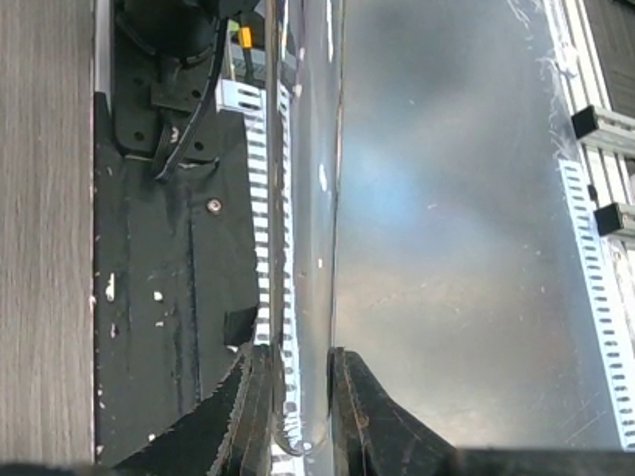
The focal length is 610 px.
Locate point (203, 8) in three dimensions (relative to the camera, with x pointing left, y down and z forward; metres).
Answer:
(0.064, -0.129, 0.352)

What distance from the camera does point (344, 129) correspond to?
0.502 meters

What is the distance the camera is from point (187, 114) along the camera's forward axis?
1.356 feet

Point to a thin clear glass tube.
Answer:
[305,217]

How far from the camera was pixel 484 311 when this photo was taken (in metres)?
0.515

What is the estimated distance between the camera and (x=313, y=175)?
118mm

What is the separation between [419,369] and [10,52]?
34.8 cm

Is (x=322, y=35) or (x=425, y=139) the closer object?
(x=322, y=35)

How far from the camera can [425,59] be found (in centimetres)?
59.0

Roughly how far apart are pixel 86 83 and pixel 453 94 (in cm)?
34.4

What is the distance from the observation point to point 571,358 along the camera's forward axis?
554 mm

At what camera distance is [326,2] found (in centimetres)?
10.9

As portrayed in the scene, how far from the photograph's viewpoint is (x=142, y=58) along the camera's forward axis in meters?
0.413

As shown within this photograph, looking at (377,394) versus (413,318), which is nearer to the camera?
(377,394)

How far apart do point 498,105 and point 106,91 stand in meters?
0.394

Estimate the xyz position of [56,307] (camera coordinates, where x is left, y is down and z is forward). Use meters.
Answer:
(0.146, 0.039, 0.338)

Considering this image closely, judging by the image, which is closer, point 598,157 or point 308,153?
point 308,153

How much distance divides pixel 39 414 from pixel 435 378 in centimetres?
27.9
